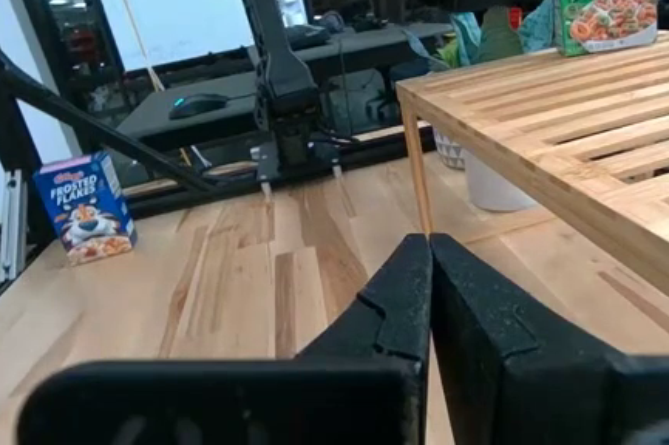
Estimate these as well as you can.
length the blue cereal box please
[centimetres]
12.6
narrower than 10 cm, the blue cereal box? (Y/N)
Y
How far into the scene is the blue cereal box, counting from the camera in centimetres?
58.5
